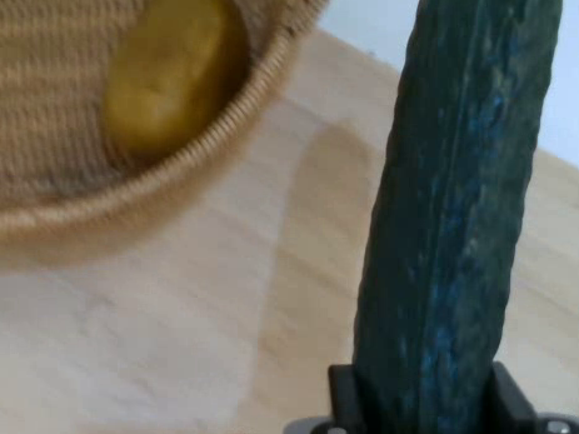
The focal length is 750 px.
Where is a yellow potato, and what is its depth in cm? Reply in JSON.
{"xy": [173, 66], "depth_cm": 34.1}
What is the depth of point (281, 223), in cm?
37.3
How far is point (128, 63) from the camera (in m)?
0.34
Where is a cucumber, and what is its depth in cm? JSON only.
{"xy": [459, 228], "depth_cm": 15.8}
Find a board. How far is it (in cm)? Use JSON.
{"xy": [128, 378], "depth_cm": 35.1}
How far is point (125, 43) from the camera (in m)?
0.35
